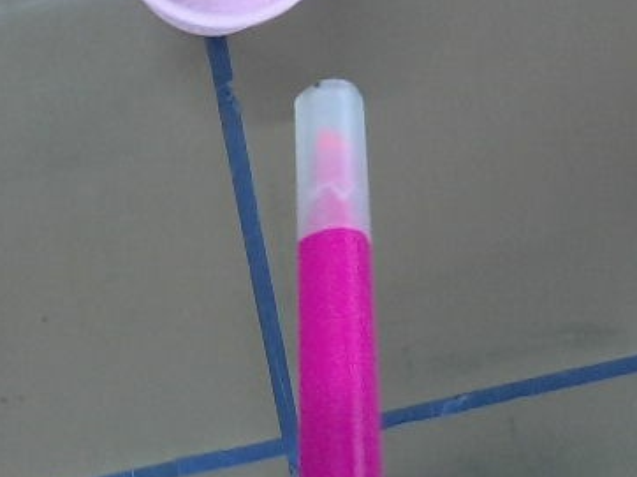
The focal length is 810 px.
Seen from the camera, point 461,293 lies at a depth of 43.4 cm.
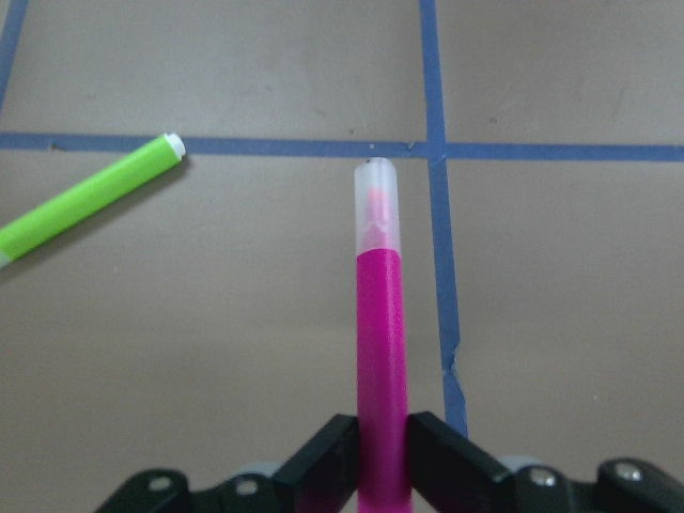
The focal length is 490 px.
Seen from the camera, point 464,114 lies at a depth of 27.6 cm.
